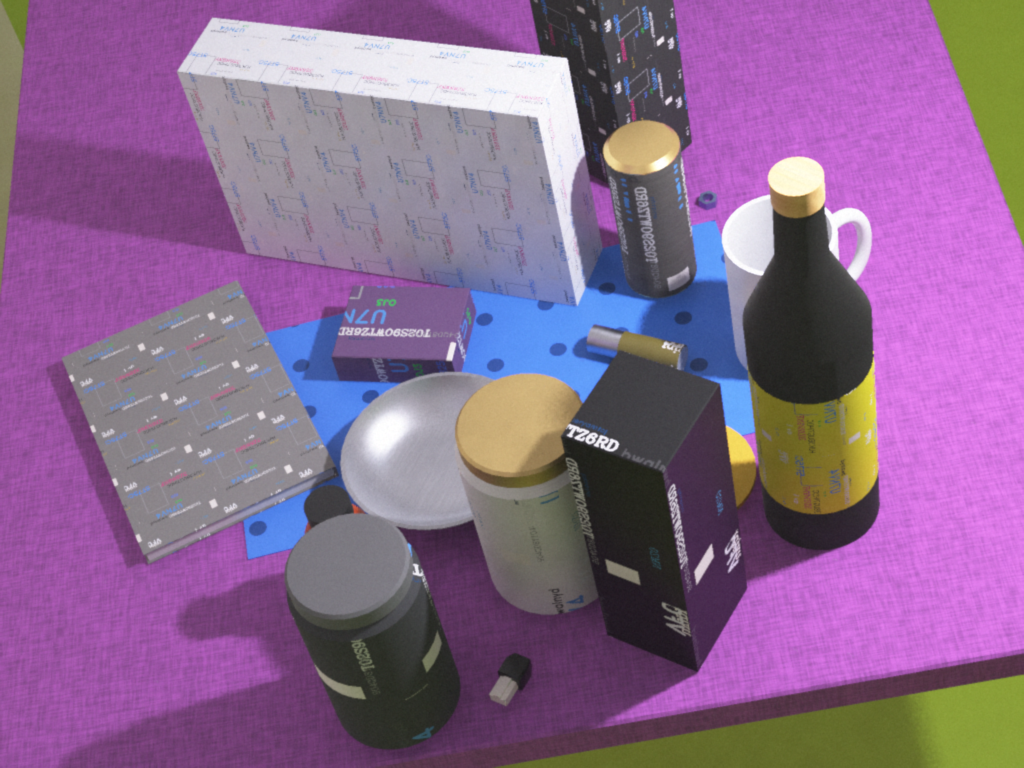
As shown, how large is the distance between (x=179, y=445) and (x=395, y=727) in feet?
1.02

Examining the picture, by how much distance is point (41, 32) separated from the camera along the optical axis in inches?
69.91

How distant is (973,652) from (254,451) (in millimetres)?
515

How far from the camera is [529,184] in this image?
136.4 cm

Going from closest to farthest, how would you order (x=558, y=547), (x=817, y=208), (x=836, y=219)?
1. (x=817, y=208)
2. (x=558, y=547)
3. (x=836, y=219)

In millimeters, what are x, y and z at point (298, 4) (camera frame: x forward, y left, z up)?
(1740, 188, 335)

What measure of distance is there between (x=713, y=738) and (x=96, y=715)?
0.89m

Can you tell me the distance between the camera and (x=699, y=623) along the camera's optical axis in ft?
3.96

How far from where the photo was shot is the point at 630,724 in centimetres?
122.5

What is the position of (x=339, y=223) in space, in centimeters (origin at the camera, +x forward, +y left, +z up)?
(147.4, 12.9, 12.0)

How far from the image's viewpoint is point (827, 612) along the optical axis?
1.25m

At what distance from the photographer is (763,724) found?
2.02 metres

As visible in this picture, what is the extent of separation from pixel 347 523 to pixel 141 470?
0.956 ft

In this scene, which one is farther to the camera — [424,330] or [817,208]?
[424,330]

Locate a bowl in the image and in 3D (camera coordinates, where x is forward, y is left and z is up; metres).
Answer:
[411, 453], at (1.382, 0.070, -0.049)

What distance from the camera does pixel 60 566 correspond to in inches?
54.14

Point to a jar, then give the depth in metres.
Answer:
[372, 630], 1.135 metres

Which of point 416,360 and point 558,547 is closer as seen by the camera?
point 558,547

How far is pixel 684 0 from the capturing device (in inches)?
65.21
